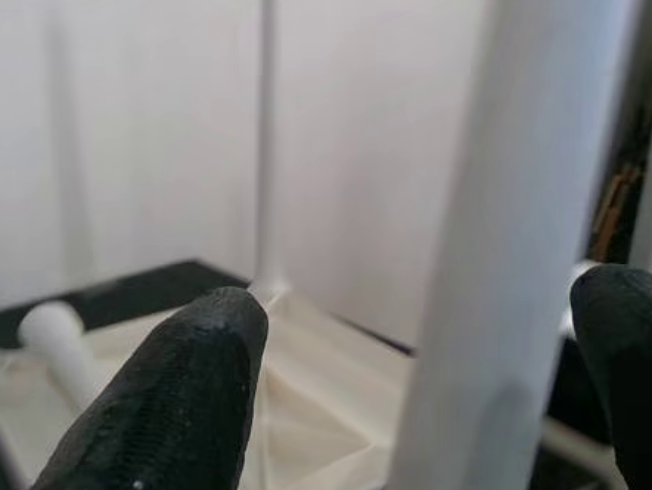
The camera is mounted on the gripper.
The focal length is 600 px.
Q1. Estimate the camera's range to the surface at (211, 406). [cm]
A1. 7.5 centimetres

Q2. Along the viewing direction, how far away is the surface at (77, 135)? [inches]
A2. 27.5 inches

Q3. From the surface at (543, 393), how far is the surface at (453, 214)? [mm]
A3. 30 millimetres

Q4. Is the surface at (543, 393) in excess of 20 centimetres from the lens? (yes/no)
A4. no

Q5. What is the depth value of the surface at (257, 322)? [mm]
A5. 99 millimetres

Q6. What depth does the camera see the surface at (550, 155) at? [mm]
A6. 91 millimetres

